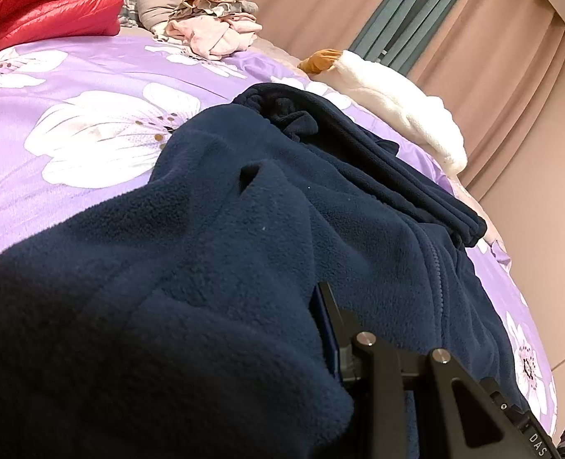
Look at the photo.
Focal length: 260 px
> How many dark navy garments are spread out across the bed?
There is one dark navy garment.
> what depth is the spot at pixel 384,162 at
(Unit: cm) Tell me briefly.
Roughly 24.4 cm.
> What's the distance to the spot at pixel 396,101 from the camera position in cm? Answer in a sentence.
It's 58.6 cm away.
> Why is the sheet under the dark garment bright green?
The sheet isn't green; it is light purple with white flowers.
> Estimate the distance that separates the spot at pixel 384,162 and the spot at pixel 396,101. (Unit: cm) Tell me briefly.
Straight line: 49.2 cm.
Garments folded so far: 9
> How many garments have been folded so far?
9 garments
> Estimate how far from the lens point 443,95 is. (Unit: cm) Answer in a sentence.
The depth is 103.6 cm.
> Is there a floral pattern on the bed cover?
Yes, there is.
